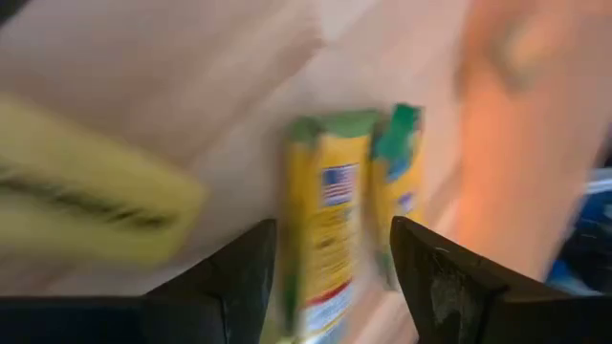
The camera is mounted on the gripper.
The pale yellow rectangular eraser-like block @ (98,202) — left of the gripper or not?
Yes
